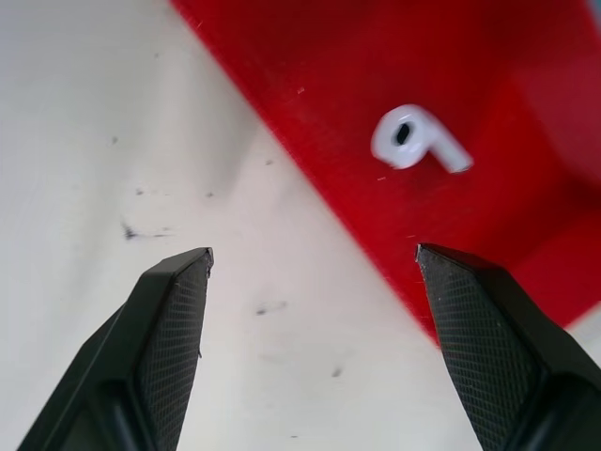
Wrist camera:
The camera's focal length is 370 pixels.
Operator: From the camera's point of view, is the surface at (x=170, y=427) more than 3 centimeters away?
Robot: Yes.
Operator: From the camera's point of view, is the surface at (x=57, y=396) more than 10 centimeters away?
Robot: No.
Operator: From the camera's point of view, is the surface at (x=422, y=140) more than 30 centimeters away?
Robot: No.
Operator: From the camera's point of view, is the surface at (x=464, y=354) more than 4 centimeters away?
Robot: Yes.
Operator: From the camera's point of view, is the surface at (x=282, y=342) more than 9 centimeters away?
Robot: Yes.
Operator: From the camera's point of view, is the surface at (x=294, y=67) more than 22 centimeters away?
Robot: No.
